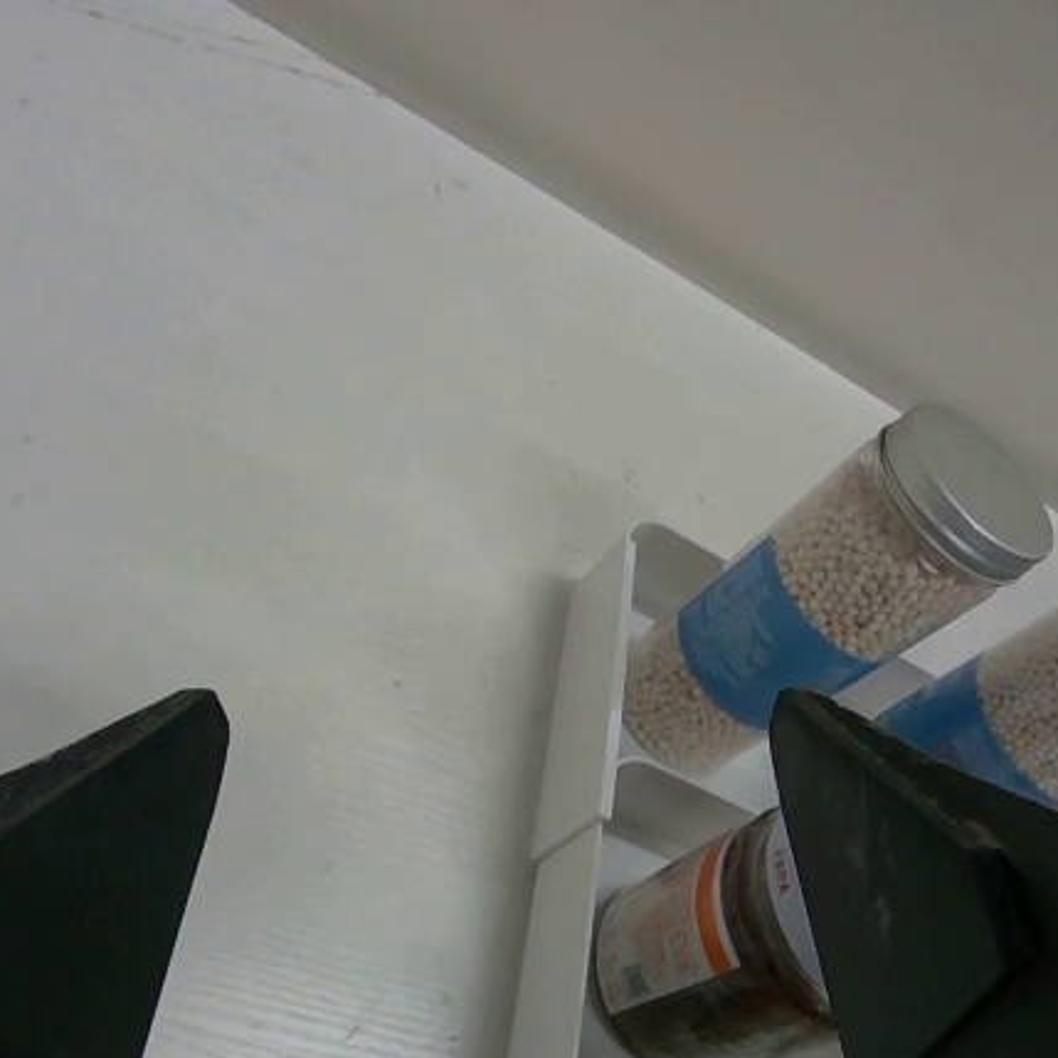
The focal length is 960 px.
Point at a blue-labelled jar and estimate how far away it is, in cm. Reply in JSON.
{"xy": [928, 519], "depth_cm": 26.2}
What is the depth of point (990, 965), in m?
0.077
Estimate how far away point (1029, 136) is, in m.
0.543
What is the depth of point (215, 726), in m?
0.151
